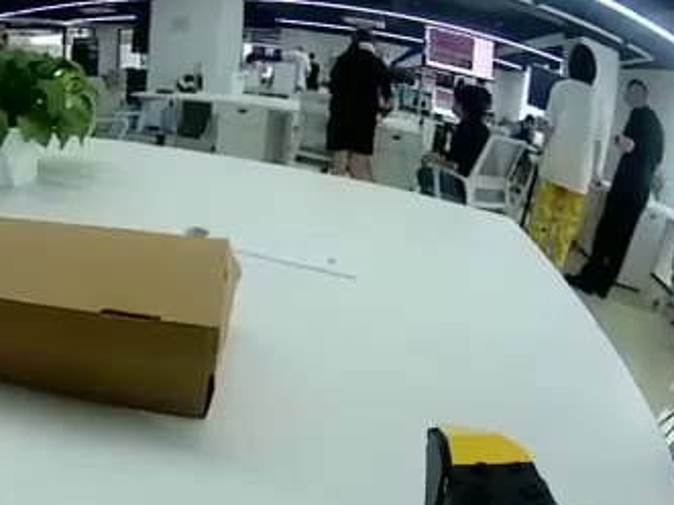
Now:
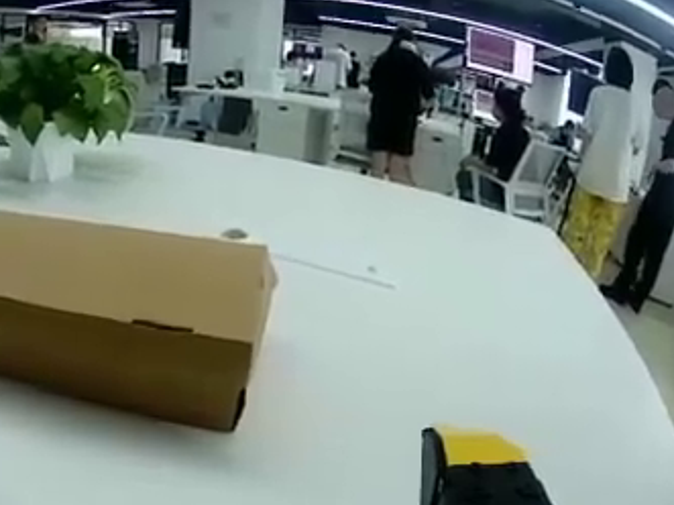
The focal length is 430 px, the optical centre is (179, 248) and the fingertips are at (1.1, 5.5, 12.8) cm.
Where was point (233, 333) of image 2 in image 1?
[199, 320]
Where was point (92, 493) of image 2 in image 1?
[72, 484]
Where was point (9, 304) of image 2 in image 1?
out of view
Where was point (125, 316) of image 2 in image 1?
[94, 307]
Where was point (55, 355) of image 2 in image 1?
[29, 349]
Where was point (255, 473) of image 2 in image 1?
[230, 459]
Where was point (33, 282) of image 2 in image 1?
[5, 279]
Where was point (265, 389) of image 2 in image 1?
[234, 377]
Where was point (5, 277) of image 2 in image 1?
out of view
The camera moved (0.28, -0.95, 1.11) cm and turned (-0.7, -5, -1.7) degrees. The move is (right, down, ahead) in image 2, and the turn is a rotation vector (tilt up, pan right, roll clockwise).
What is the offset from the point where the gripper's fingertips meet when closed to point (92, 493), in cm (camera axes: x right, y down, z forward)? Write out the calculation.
Match in image 1: (72, 484)
Lens distortion: too large to triangulate
Depth by eye ≈ 24.7 cm
Right of the camera ≈ -5.7 cm
Down from the camera ≈ 16.2 cm
From the fingertips = (right, down, depth) - fingertips = (-5.7, 16.2, 24.7) - (1.1, 5.5, 12.8) = (-6.8, 10.7, 11.9) cm
Between the fingers? no
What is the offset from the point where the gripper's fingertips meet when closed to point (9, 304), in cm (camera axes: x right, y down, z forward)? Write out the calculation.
Match in image 1: out of view, so can't triangulate
Depth by eye ≈ 30.0 cm
Right of the camera ≈ -12.6 cm
Down from the camera ≈ 4.1 cm
From the fingertips = (right, down, depth) - fingertips = (-12.6, 4.1, 30.0) - (1.1, 5.5, 12.8) = (-13.7, -1.4, 17.2) cm
Between the fingers? no
